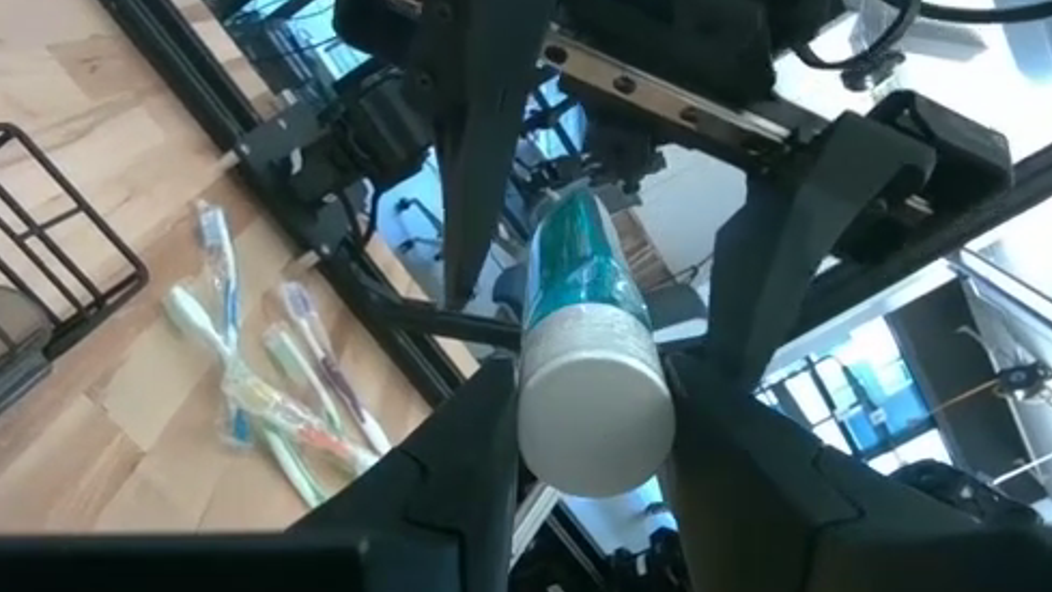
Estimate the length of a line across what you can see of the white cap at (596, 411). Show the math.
Actual size ≈ 2.8 cm
Edge pixels: (596, 304), (596, 496)
Size in the image = 496 - 304 = 192 px
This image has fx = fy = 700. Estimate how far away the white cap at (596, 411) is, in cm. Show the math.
Distance from the camera = focal length * actual size / size in the image = 700 * 2.8 / 192 = 10.2 cm
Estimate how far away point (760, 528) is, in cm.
6.8
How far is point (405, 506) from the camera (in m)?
0.06
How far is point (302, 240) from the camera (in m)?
0.61
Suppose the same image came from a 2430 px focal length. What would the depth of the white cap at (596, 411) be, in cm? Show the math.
Distance from the camera = focal length * actual size / size in the image = 2430 * 2.8 / 192 = 35.4 cm
